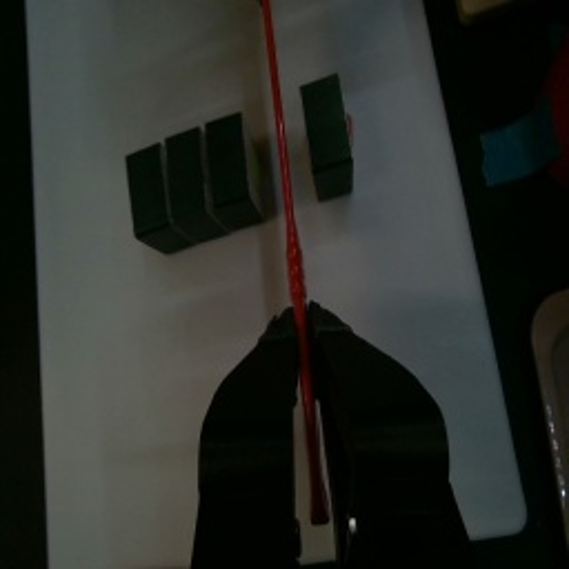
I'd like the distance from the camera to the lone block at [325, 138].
16.7 cm
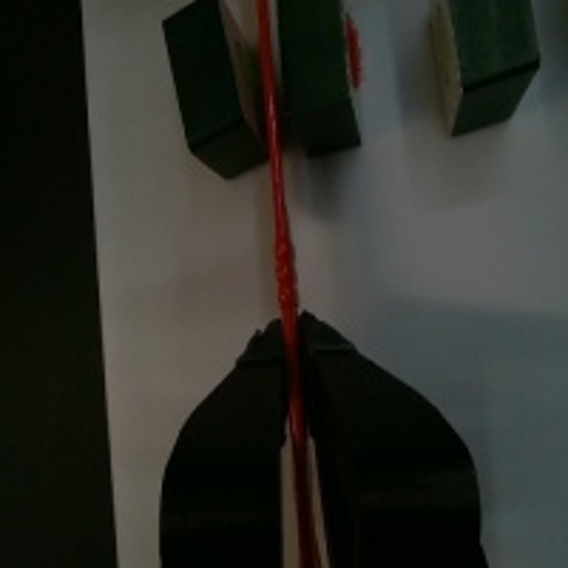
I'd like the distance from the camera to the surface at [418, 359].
16.6 cm
